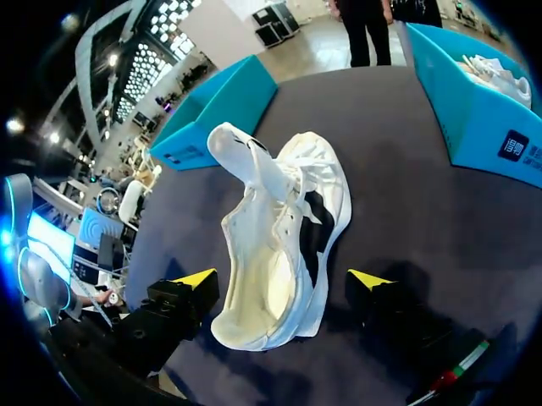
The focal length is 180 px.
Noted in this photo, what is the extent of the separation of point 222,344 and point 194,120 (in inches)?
29.39

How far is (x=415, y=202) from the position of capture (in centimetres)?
18.5

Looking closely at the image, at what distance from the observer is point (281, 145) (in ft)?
1.12

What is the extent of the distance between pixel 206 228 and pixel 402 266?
1.181ft

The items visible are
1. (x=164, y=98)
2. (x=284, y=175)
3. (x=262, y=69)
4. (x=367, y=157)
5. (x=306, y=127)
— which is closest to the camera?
(x=284, y=175)

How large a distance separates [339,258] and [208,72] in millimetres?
7395

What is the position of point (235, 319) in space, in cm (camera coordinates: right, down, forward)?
(-4.3, 10.1, 13.5)

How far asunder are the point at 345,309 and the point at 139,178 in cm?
250.5

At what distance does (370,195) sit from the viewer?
221mm

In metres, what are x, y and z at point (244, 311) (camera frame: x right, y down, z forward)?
(-0.037, 0.098, 0.146)

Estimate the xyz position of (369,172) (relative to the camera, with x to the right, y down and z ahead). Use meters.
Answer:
(0.125, -0.052, 0.233)

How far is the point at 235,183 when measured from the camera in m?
0.36

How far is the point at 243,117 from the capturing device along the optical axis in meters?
0.37

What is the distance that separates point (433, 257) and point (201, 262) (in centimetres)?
39.2

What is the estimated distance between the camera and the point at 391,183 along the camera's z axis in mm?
211

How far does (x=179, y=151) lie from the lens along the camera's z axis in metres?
0.40

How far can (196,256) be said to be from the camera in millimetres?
341

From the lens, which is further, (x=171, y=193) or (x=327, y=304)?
(x=171, y=193)

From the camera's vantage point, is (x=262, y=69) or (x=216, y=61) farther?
(x=216, y=61)

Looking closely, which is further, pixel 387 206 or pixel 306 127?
pixel 306 127

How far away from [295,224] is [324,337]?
0.16 metres

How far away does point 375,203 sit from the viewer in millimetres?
213

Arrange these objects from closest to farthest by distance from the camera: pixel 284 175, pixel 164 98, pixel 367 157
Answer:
pixel 284 175 → pixel 367 157 → pixel 164 98
